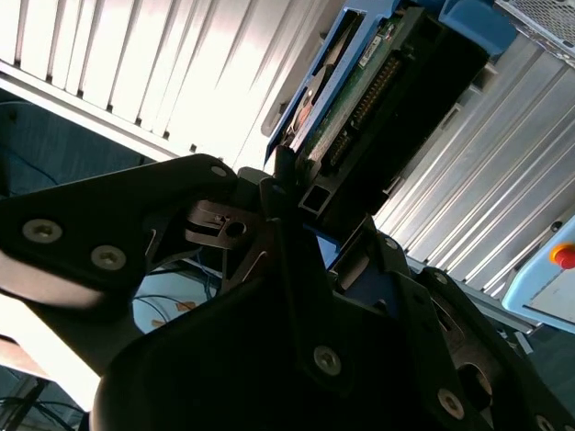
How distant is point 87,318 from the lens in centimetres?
7.0

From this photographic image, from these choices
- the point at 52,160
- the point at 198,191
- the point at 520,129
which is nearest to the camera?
the point at 198,191

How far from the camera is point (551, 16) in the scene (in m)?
0.305

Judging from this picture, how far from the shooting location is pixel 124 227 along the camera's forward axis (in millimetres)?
80

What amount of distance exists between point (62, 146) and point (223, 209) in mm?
1559

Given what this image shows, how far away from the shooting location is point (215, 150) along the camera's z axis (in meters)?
0.503

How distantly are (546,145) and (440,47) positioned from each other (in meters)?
0.473

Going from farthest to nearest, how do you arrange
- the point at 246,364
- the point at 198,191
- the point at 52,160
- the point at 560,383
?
the point at 560,383, the point at 52,160, the point at 198,191, the point at 246,364

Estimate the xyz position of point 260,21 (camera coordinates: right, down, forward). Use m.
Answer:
(-0.031, -0.224, 0.417)

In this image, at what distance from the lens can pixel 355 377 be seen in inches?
2.70

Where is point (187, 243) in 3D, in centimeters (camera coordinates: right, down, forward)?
(-3.0, 0.9, 10.9)

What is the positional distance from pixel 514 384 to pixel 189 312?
82 millimetres

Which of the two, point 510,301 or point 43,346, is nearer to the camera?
point 43,346

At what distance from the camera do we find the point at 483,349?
10.1cm

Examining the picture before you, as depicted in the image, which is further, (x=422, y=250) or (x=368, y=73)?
(x=422, y=250)

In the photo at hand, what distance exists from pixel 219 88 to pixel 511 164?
40.3cm

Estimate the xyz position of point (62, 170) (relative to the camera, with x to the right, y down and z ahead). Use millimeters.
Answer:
(-899, -181, 1443)

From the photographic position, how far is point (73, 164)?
142.5 centimetres

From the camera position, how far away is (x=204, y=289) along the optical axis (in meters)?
1.517

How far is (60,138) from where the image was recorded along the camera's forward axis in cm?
137.3

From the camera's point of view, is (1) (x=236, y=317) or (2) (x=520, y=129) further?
(2) (x=520, y=129)

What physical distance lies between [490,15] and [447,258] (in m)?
0.527
